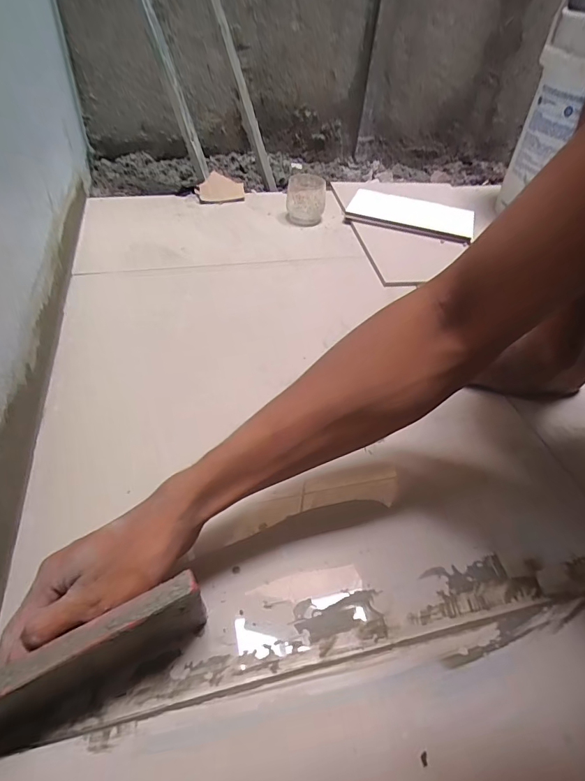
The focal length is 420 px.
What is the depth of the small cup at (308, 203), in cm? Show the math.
Opposite edges: (306, 173), (306, 226)
Real size ≈ 10.7 cm
Size in the image = 226 - 173 = 53 px
Distance = focal length * real size / size in the image = 420 * 10.7 / 53 = 84.8 cm
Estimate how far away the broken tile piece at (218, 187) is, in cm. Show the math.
Opposite edges: (196, 190), (244, 190)
Real size ≈ 10.3 cm
Size in the image = 244 - 196 = 48 px
Distance = focal length * real size / size in the image = 420 * 10.3 / 48 = 90.1 cm
